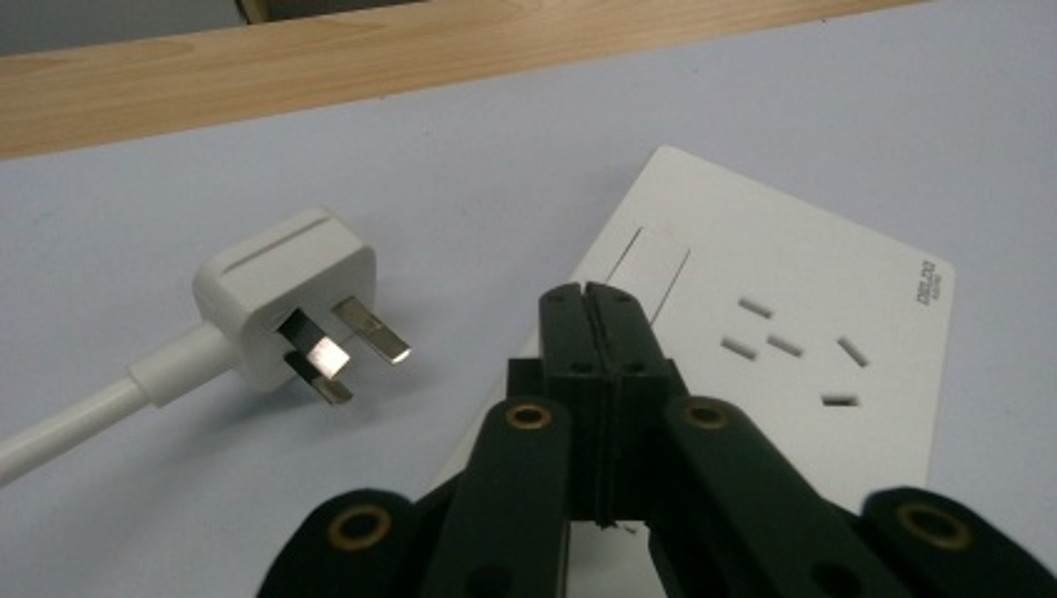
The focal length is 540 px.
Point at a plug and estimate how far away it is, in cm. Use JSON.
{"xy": [285, 287], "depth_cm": 11.1}
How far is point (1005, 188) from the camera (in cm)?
19.1
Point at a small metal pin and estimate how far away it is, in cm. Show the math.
Pixel: (367, 327)
Opposite edges: (342, 303), (403, 358)
Size in pixels = √((403 - 342)² + (358 - 303)²) = 82 px
True size ≈ 2.0 cm
Distance from the camera = focal length × true size / size in pixels = 540 × 2.0 / 82 = 13.2 cm
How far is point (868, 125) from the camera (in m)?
0.21
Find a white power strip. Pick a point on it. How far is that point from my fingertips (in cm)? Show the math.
Where the fingertips would meet: pixel (575, 335), depth ≈ 11.4 cm
White power strip: pixel (798, 305), depth ≈ 12.8 cm
Forward = object depth - fingertip depth = 12.8 - 11.4 = 1.4 cm
Right of the fingertips ≈ 5.5 cm
Down from the fingertips ≈ -0.6 cm
Total distance = √(forward² + right² + down²) = √(1.4² + 5.5² + (-0.6)²) = 5.7 cm
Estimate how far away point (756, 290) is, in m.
0.13
